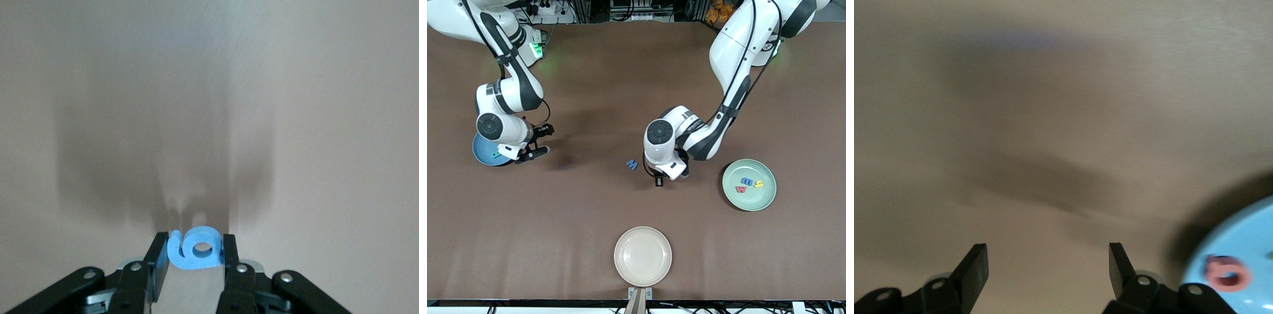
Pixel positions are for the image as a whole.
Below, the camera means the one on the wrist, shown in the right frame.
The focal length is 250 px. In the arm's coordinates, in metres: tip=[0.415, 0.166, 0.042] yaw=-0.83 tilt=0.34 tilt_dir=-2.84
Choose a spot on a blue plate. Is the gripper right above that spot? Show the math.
Blue plate: at (1254, 241)
Where the gripper would land: (1059, 208)
Error right in the image ≈ 0.150 m
Error up in the image ≈ -0.015 m
Image right, in the arm's axes = (cos(yaw), sin(yaw)) = (cos(-0.83), sin(-0.83)) = (0.675, -0.738)
Image up, in the arm's axes = (-sin(yaw), cos(yaw)) = (0.738, 0.675)
Move = error right · image right + error up · image up = 0.150 · (0.675, -0.738) + (-0.015) · (0.738, 0.675) = (0.090, -0.121) m
New position = tip + move = (0.415, 0.166) + (0.090, -0.121) = (0.505, 0.045) m
Distance to move = √(0.090² + (-0.121)²) = 0.151 m
Lined up (within 0.02 m)? 0.151 ≥ 0.02, so no
